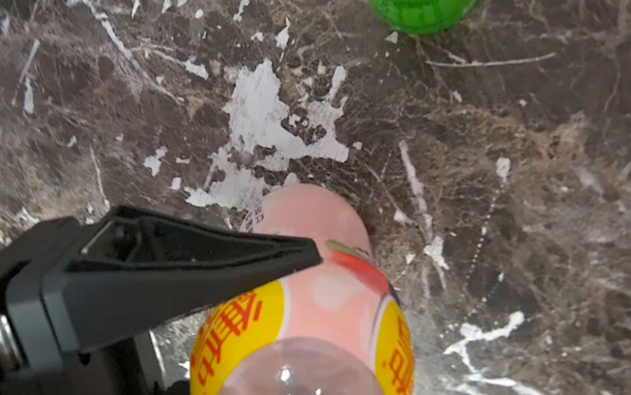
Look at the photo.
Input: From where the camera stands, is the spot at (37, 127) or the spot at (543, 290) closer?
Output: The spot at (543, 290)
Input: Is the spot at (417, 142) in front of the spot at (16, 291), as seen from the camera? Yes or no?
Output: No
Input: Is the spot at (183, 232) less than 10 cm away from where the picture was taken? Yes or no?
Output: No
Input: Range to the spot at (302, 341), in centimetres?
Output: About 12.4 cm
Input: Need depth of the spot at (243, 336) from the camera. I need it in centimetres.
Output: About 12.9 cm
